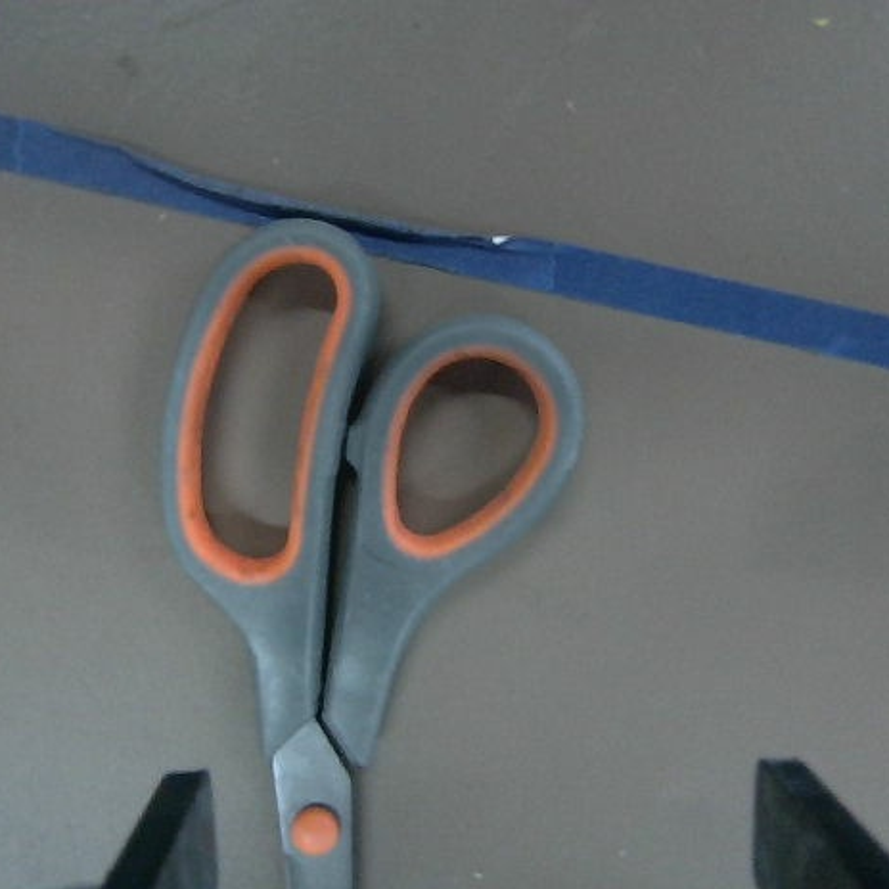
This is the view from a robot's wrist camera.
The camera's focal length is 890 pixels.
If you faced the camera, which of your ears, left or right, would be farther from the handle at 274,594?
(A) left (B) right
(A) left
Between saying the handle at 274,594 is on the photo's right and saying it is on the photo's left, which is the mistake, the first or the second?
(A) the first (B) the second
(A) the first
